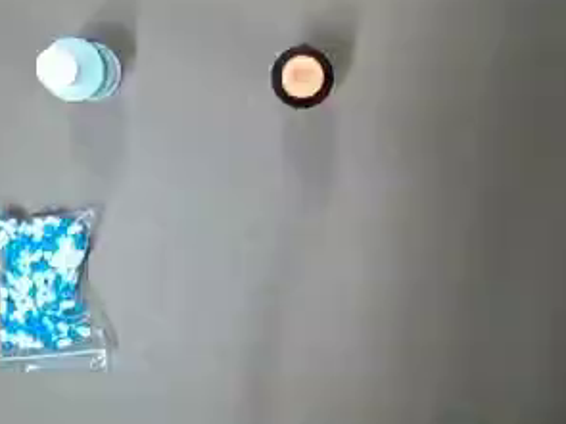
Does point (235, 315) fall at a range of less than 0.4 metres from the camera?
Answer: No
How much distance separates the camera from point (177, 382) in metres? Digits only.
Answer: 0.639
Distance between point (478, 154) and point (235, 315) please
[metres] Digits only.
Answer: 0.241
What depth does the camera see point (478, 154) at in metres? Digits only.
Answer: 0.606
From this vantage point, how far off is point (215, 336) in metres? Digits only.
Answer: 0.632
